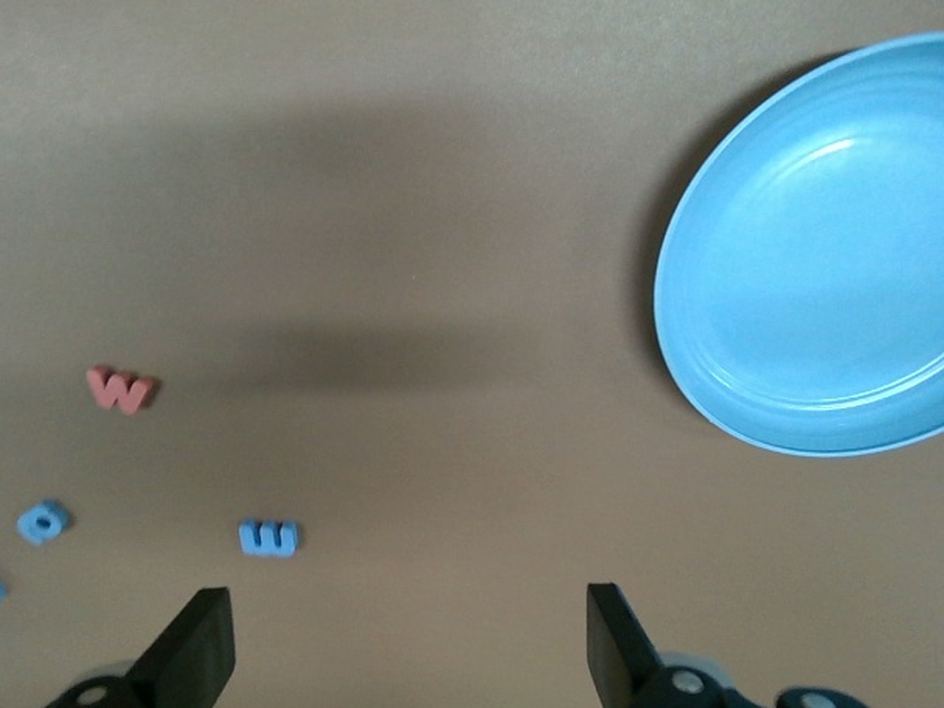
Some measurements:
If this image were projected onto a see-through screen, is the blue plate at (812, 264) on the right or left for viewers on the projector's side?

Right.

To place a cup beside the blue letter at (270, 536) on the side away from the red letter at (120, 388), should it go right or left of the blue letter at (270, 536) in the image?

Right.

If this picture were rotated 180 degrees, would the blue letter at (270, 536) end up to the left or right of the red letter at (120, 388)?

Left.

